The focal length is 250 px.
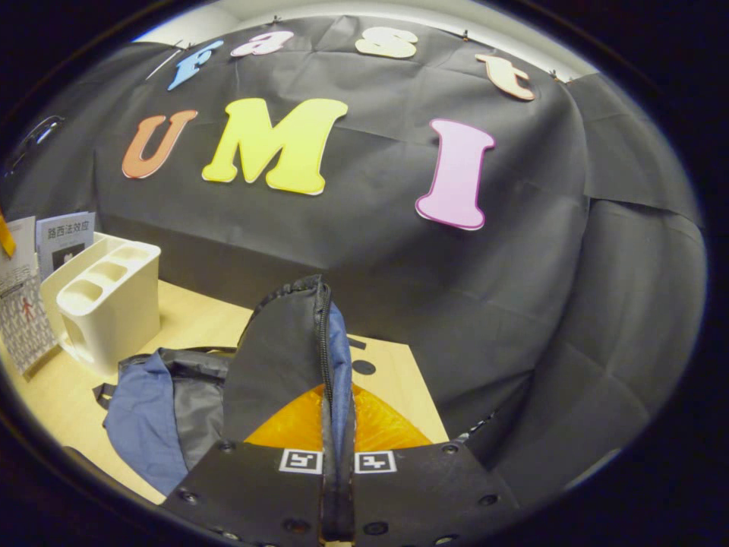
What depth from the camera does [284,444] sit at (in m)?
0.07

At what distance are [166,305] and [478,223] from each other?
80.2 cm

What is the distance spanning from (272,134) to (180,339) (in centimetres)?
58.9

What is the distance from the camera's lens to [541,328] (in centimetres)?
54.0

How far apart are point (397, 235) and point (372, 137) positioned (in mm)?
274

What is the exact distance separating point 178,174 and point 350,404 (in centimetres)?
77.3

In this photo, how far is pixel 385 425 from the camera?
0.291ft

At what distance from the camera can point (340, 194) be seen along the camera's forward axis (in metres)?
0.54

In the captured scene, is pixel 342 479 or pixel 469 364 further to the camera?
pixel 469 364

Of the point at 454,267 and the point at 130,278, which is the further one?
the point at 454,267

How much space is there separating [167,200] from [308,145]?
1.461 feet

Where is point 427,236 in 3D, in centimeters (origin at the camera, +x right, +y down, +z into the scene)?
(14.4, -9.6, 54.8)

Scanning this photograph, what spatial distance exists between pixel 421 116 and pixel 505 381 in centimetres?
83.6

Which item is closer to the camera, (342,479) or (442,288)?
(342,479)

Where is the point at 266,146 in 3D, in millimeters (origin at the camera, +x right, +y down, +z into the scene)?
(-231, -371, 516)

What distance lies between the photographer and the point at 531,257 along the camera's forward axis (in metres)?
0.53

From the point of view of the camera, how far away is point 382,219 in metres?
0.55

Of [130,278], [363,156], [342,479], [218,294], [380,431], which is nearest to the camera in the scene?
[342,479]

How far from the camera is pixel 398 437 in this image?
3.04 inches

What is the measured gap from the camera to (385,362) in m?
0.56

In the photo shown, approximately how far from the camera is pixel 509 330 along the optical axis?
1.870ft

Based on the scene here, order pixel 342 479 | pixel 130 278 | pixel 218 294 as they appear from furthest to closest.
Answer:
pixel 218 294 → pixel 130 278 → pixel 342 479

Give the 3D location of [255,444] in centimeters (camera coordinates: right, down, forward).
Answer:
(-3.6, 6.7, 6.1)
